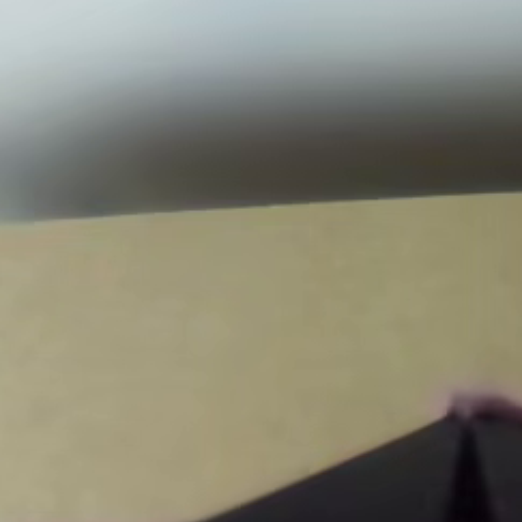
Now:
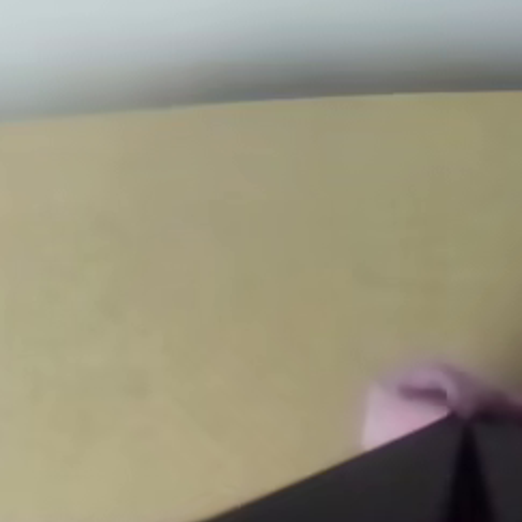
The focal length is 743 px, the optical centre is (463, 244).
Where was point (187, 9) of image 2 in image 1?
[110, 14]
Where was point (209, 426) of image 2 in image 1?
out of view
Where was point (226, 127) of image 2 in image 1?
[143, 267]
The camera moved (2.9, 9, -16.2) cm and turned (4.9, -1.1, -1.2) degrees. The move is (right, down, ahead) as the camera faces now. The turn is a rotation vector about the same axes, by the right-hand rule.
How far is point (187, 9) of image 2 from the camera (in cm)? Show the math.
Match in image 1: (110, 14)
Lens distortion: too large to triangulate
Depth ≈ 57.8 cm
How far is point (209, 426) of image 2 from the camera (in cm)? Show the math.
Match in image 1: out of view, so can't triangulate
Depth ≈ 26.7 cm
